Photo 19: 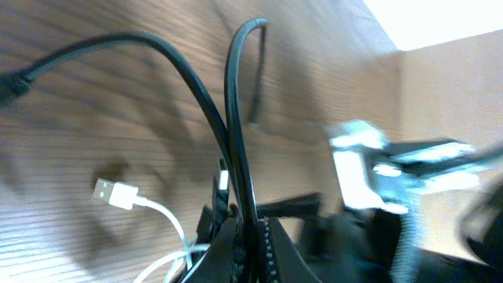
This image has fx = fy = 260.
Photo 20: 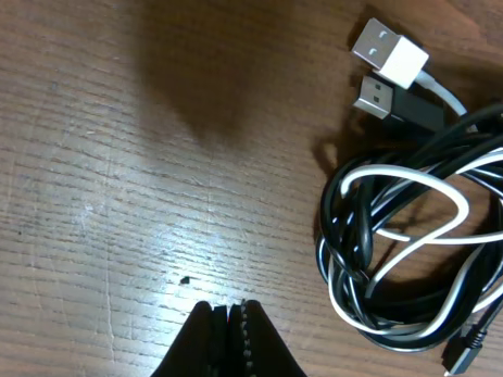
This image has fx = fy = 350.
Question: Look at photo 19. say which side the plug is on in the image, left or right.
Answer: Left.

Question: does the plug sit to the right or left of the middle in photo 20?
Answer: Right.

